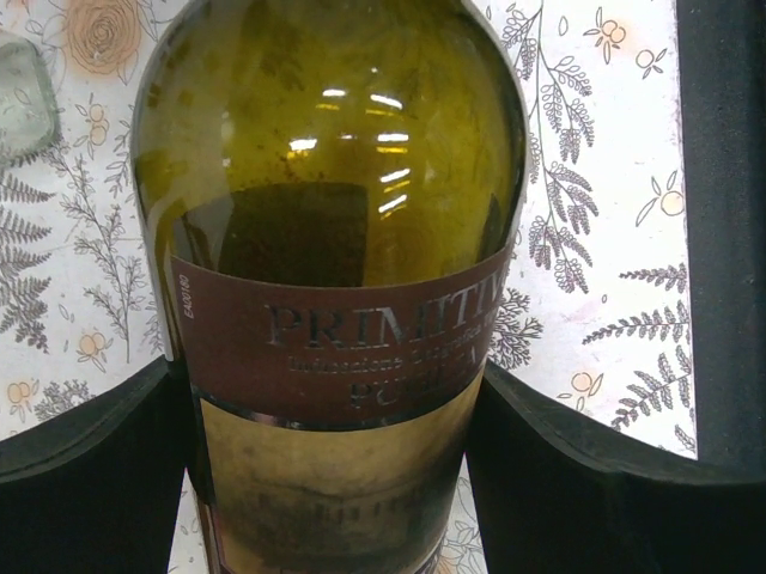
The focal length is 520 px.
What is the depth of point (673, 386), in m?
0.190
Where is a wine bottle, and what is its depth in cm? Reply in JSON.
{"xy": [330, 122], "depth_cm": 6.9}
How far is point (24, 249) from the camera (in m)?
0.268
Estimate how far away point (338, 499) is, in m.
0.096
